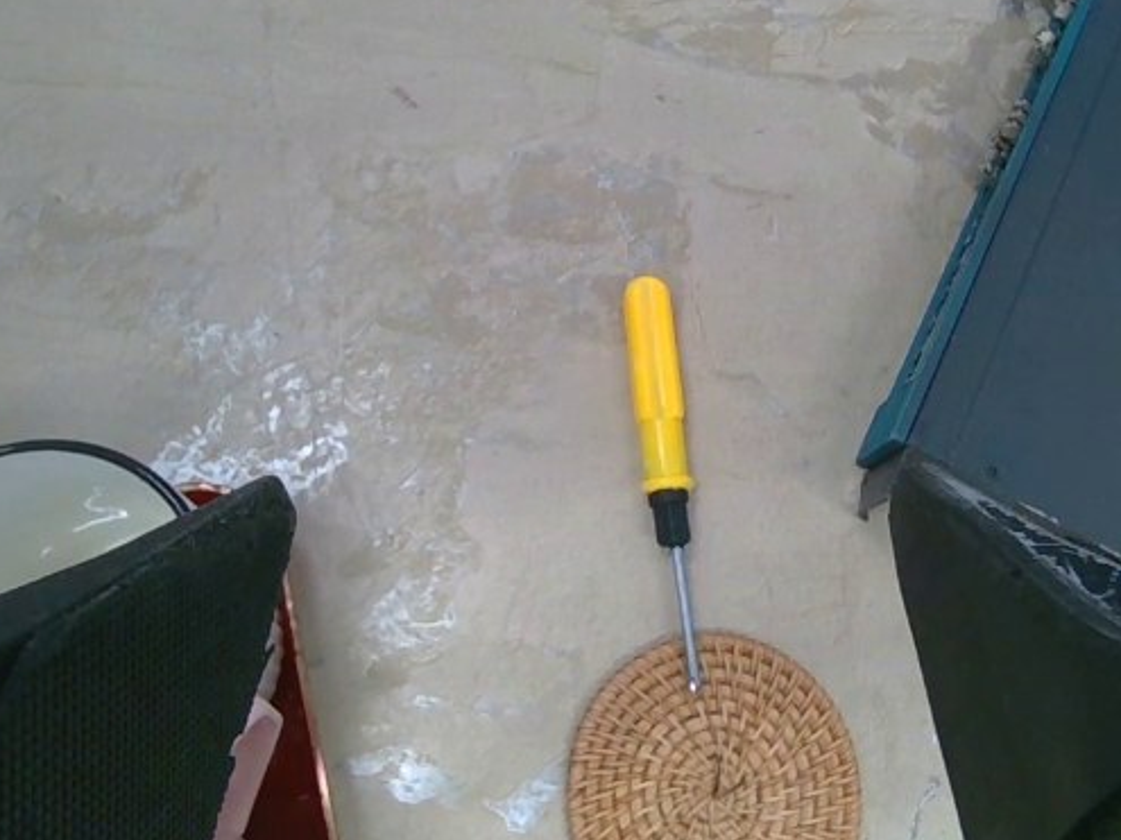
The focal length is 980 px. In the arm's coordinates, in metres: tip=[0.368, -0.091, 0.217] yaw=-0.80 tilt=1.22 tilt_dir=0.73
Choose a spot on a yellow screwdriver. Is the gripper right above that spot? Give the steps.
Yellow screwdriver: at (657, 383)
Spot straight below the gripper: (562, 616)
Gap right in the image: about 0.031 m
Gap up in the image: about 0.079 m
Image right, in the arm's axes = (cos(yaw), sin(yaw)) = (cos(-0.80), sin(-0.80)) = (0.697, -0.717)
Image up, in the arm's axes = (-sin(yaw), cos(yaw)) = (0.717, 0.697)
Move = gap right * image right + gap up * image up = 0.031 * (0.697, -0.717) + 0.079 * (0.717, 0.697) = (0.078, 0.033) m
Goal = tip + move = (0.368, -0.091) + (0.078, 0.033) = (0.446, -0.058) m
Distance to move = sqrt(0.078^2 + 0.033^2) = 0.085 m
Lined up (within 0.02 m)? 0.085 >= 0.02, so no
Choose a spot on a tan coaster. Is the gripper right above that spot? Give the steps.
Tan coaster: at (716, 757)
Spot straight below the gripper: (562, 616)
Gap right in the image: about 0.052 m
Gap up in the image: about -0.045 m
Image right, in the arm's axes = (cos(yaw), sin(yaw)) = (cos(-0.80), sin(-0.80)) = (0.697, -0.717)
Image up, in the arm's axes = (-sin(yaw), cos(yaw)) = (0.717, 0.697)
Move = gap right * image right + gap up * image up = 0.052 * (0.697, -0.717) + (-0.045) * (0.717, 0.697) = (0.004, -0.069) m
Goal = tip + move = (0.368, -0.091) + (0.004, -0.069) = (0.372, -0.160) m
Distance to move = sqrt(0.004^2 + (-0.069)^2) = 0.069 m
Lined up (within 0.02 m)? 0.069 >= 0.02, so no
